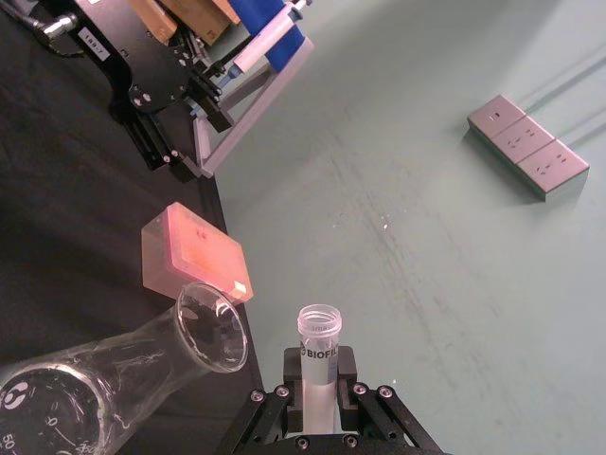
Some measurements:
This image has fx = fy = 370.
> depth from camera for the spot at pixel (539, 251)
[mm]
approx. 680 millimeters
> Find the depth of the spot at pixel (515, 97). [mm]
approx. 834 millimeters
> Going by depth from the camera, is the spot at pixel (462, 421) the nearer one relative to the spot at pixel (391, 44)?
yep
